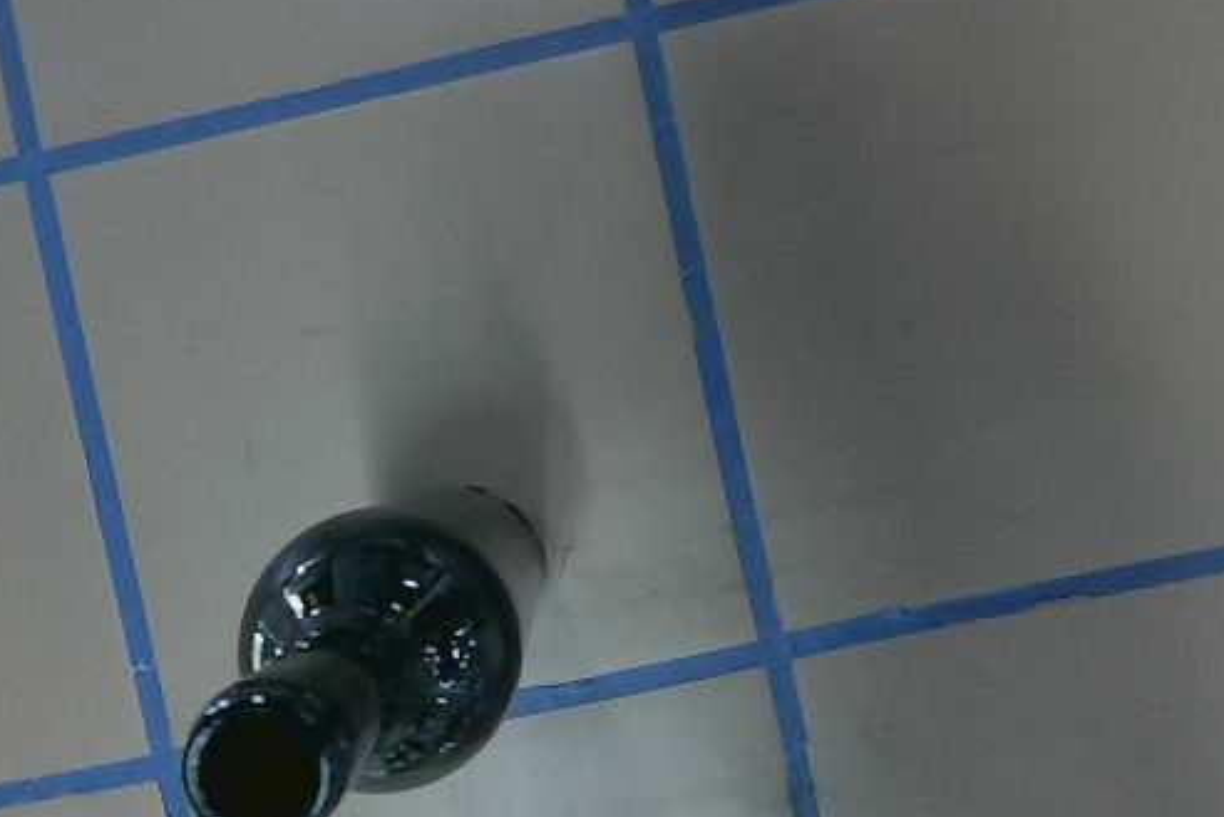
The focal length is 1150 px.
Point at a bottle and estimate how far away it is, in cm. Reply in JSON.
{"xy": [381, 627], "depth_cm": 26.5}
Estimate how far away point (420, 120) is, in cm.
43.5
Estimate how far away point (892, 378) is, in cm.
43.0
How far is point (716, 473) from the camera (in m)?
0.435
